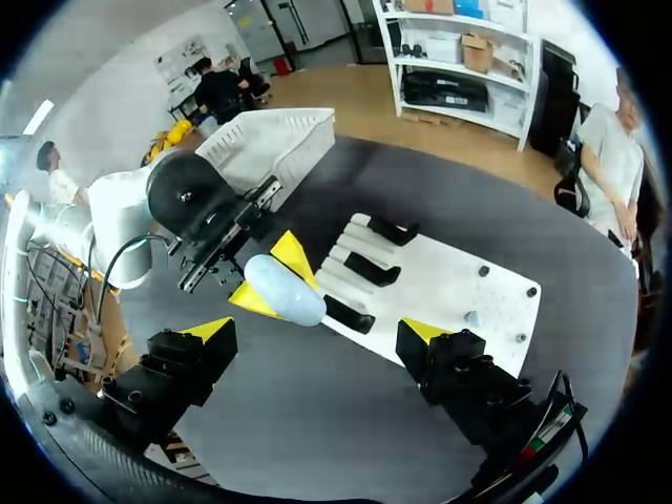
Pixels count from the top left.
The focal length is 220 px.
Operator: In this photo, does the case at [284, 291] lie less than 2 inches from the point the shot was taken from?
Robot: No
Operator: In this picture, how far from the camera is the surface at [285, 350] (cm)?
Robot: 25.7 centimetres
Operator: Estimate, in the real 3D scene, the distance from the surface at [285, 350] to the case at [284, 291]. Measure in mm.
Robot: 177 millimetres
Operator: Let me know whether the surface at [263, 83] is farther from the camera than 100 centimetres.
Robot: Yes
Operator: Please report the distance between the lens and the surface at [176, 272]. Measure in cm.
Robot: 38.8 centimetres
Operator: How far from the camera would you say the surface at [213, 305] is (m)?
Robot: 0.322 metres
